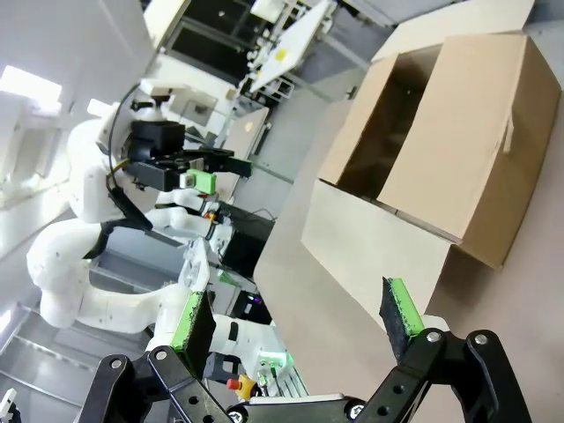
The Euclidean distance from the point at <206, 278> to the box near <441, 150> measures 1.71 m.
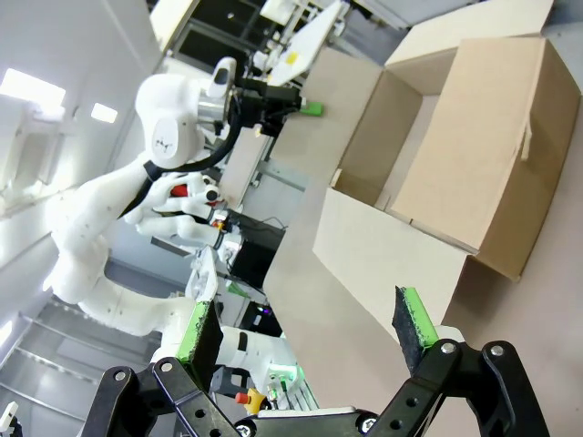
The Euclidean distance from the box near <482, 172> to the point at <549, 135> measures 0.10 m.
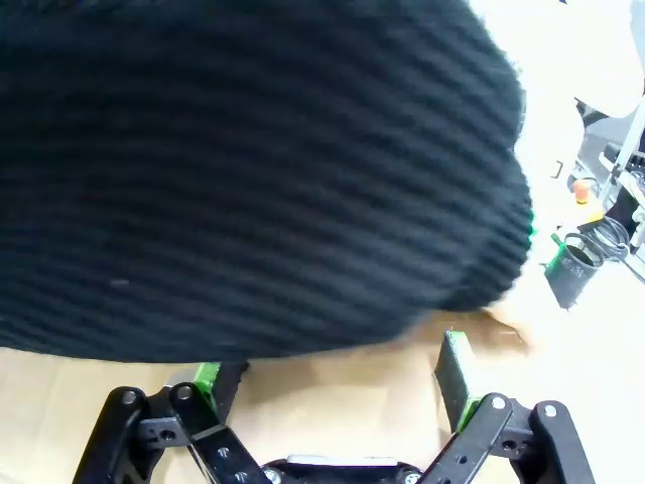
The Euclidean distance from the point at <583, 204> to the point at <575, 219> measures 0.09 m.
